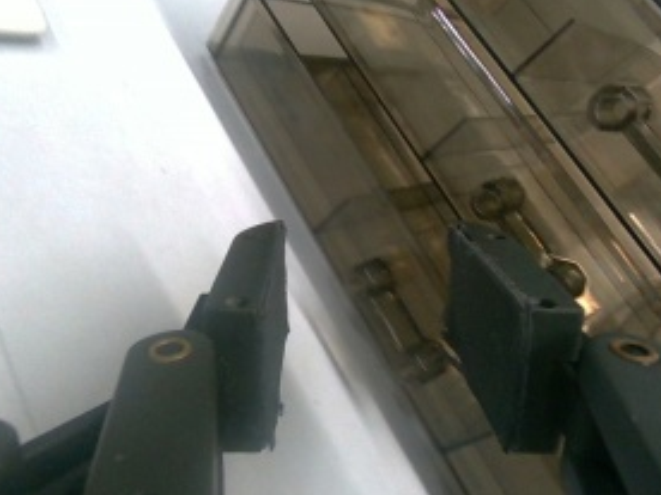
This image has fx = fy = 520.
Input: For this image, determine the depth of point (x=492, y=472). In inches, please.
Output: 5.1 inches
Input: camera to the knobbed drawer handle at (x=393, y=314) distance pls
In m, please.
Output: 0.155 meters
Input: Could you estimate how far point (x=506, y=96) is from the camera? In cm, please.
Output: 12.9 centimeters
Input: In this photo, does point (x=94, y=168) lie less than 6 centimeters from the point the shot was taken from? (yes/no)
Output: no
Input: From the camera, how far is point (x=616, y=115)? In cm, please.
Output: 10.8 centimeters
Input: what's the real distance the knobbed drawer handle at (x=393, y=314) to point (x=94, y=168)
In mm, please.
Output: 92 millimeters
